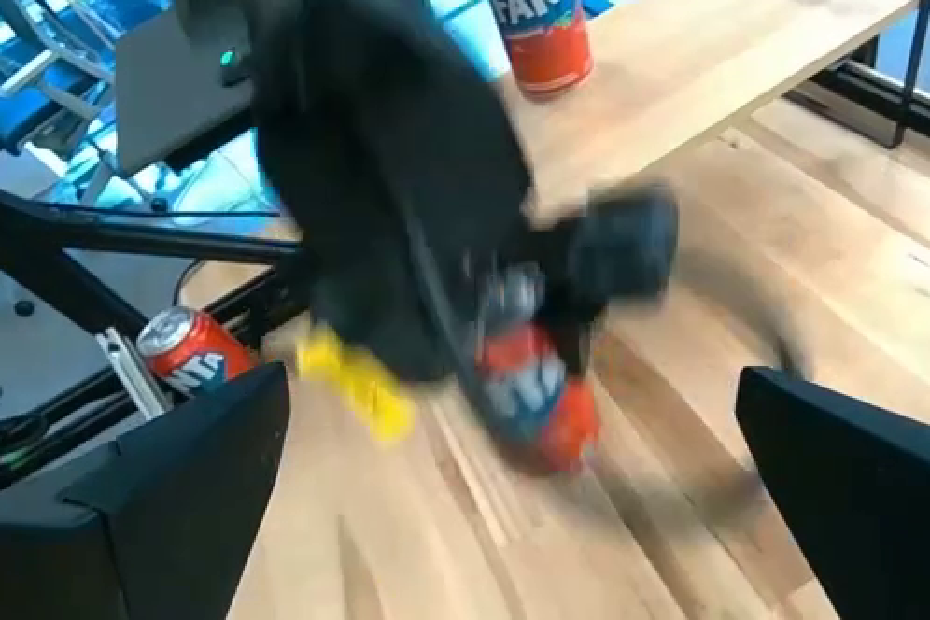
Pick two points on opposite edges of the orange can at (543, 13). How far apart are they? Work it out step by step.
Actual span ~ 6.2 cm
Endpoints: (499, 27), (580, 3)
Span in pixels = sqrt((580 - 499)**2 + (27 - 3)**2) = 84 px
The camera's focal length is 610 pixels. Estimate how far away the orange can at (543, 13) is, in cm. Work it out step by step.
Depth = focal length * actual span / span in pixels = 610 * 6.2 / 84 = 45.0 cm
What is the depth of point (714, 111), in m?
0.42
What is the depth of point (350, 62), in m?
0.14
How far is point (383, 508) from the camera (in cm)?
48.6
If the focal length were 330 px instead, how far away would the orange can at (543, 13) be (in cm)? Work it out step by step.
Depth = focal length * actual span / span in pixels = 330 * 6.2 / 84 = 24.4 cm
